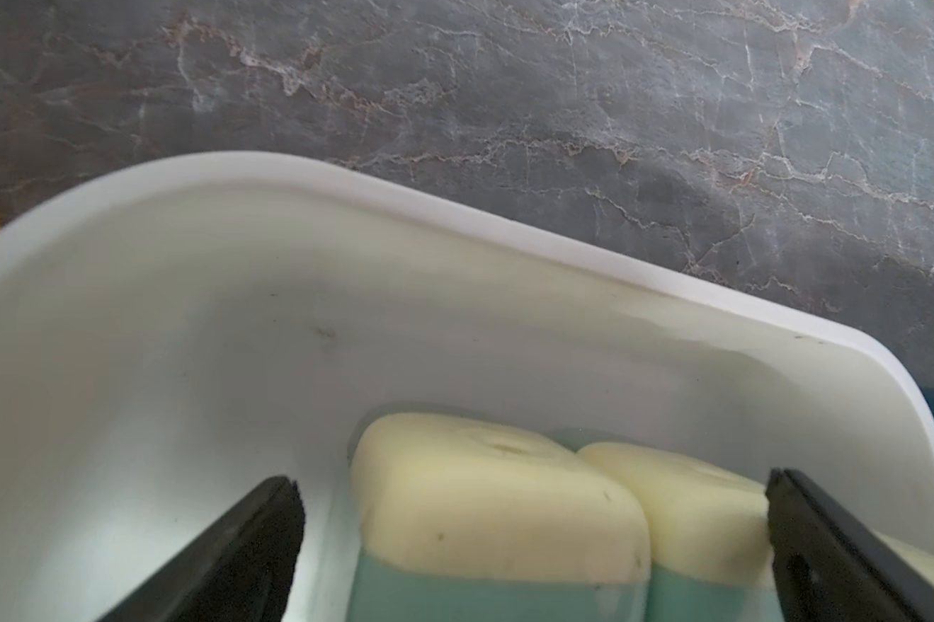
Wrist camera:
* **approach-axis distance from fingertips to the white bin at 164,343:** 3.7 cm.
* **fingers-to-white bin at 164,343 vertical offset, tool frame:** Up 1.1 cm.
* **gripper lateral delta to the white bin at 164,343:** Left 9.6 cm.
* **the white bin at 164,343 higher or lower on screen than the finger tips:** Higher.
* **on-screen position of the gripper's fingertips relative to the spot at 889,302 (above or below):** Below.
